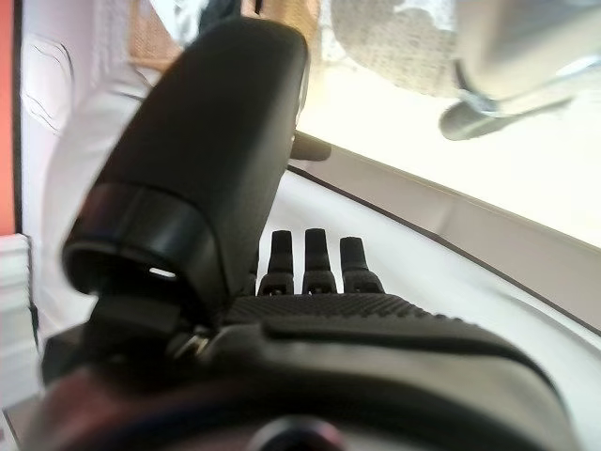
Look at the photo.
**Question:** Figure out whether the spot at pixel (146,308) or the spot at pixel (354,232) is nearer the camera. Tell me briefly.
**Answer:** The spot at pixel (146,308), I think.

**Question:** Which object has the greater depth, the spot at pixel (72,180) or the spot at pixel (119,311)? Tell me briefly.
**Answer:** The spot at pixel (72,180) is the farther one.

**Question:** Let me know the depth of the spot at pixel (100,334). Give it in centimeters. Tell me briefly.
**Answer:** 5.2 cm, roughly.

